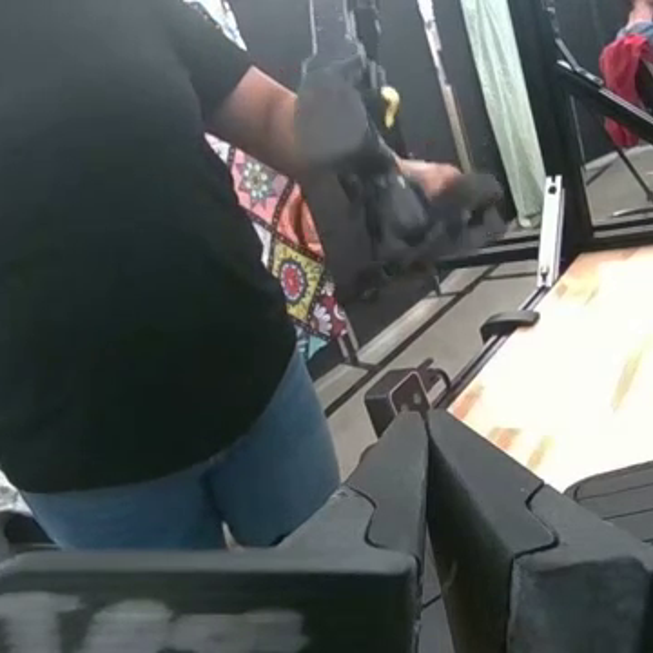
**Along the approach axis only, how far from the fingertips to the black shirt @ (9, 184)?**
342 millimeters

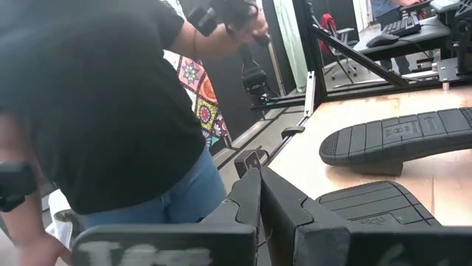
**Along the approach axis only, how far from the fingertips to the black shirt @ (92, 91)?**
298 millimeters

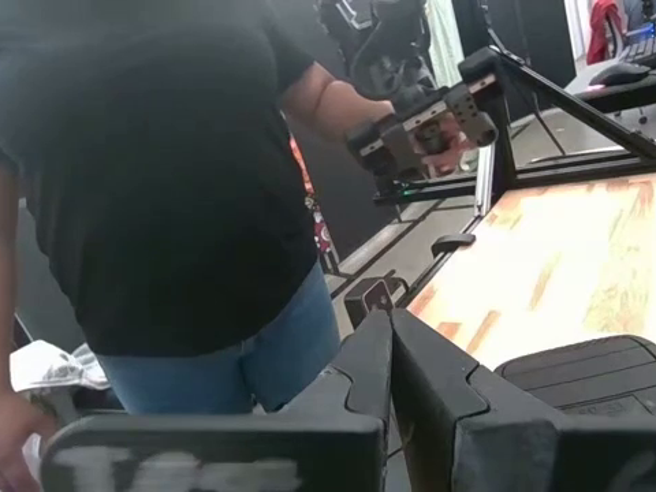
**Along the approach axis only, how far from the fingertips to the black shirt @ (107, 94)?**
320 millimeters

